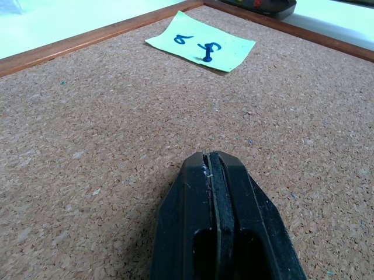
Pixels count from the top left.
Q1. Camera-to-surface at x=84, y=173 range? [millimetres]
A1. 104mm

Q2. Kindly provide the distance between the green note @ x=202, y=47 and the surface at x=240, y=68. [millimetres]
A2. 42mm

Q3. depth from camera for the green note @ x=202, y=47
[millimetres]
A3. 193mm

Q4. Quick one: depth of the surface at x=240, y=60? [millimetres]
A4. 184mm

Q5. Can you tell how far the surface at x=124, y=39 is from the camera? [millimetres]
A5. 195mm

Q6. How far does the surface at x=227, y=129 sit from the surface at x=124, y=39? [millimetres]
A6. 129mm

